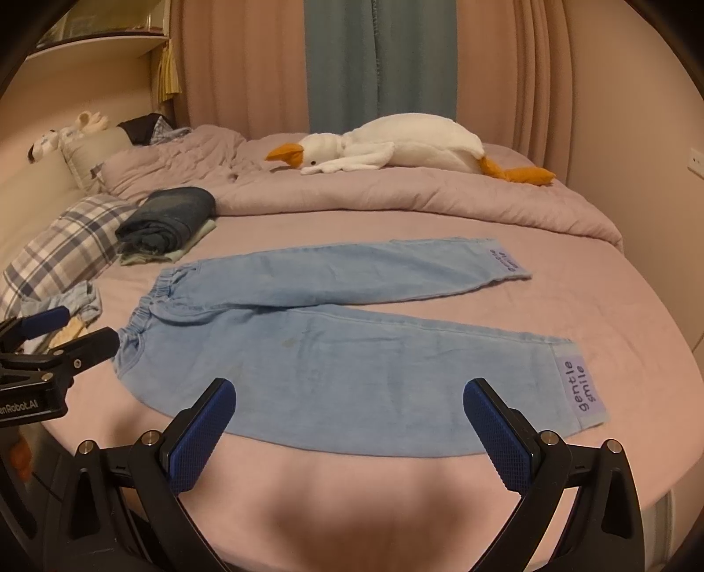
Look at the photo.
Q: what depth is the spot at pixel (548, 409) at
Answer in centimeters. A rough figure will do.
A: 22
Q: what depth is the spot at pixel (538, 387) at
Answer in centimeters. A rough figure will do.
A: 24
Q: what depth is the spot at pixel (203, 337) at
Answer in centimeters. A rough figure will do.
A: 32
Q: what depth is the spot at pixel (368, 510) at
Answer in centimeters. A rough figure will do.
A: 17
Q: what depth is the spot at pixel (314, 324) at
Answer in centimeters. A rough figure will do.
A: 33
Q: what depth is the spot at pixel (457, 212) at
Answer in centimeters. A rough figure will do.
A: 57
